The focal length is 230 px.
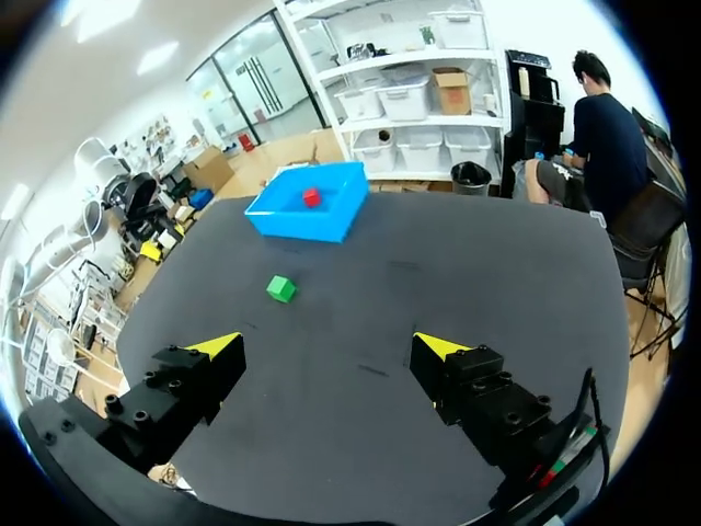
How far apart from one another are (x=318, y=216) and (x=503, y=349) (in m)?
0.33

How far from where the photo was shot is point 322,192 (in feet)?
1.77

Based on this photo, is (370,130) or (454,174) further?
(370,130)

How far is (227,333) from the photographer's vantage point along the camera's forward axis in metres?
0.36

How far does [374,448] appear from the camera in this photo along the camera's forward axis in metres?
0.19

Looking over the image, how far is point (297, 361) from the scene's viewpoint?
29.4 centimetres

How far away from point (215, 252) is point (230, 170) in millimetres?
3045

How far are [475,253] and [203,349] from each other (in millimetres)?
344

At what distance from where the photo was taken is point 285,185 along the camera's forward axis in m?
0.55

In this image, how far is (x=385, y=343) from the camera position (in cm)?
27.0

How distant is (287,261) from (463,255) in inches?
12.08

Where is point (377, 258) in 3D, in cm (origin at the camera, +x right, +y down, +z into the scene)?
(6.3, 0.3, 36.4)

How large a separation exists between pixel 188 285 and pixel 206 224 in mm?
265

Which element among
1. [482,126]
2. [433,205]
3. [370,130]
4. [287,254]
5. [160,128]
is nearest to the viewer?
[433,205]

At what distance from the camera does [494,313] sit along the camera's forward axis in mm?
236

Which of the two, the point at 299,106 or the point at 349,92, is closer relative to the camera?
the point at 349,92

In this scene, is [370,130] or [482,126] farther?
[370,130]

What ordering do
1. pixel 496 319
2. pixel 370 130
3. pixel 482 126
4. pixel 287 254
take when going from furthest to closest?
pixel 370 130 > pixel 482 126 > pixel 287 254 > pixel 496 319

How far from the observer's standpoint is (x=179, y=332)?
16.10 inches

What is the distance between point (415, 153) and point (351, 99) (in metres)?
0.55

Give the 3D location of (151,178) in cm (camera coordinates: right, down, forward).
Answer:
(-36.5, -15.4, 32.8)

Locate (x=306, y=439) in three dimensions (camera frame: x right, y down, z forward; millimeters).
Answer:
(-38, 224, 215)

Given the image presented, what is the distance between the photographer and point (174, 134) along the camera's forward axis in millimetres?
3140
